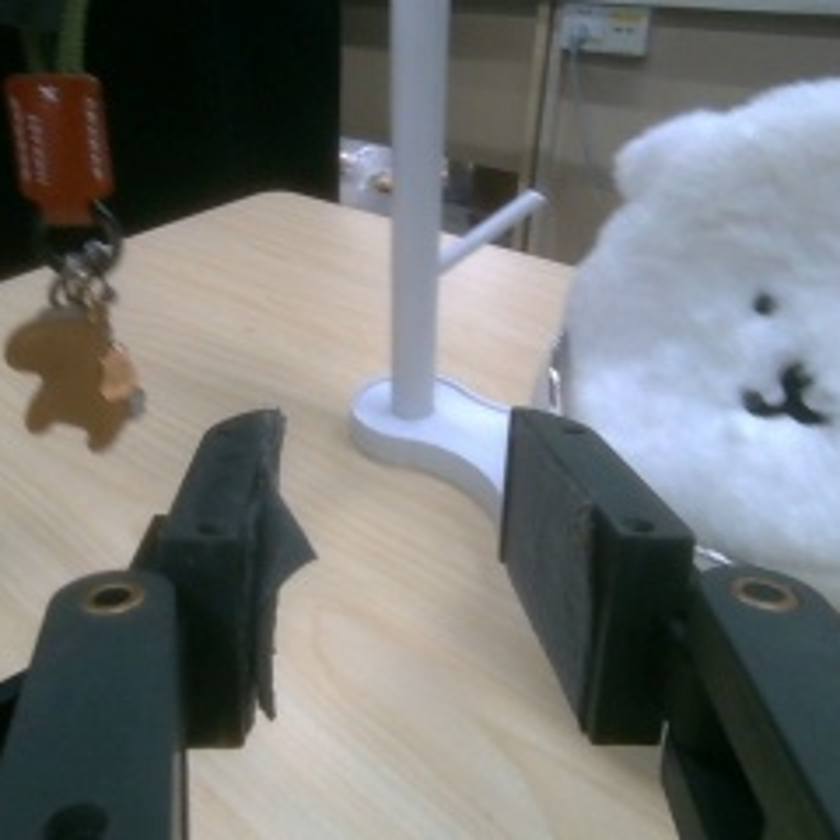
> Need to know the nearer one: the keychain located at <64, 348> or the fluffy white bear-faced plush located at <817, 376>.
fluffy white bear-faced plush
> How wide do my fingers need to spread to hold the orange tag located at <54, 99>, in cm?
2.4
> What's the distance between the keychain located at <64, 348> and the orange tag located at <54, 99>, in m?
0.069
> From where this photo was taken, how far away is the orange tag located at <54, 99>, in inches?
8.0
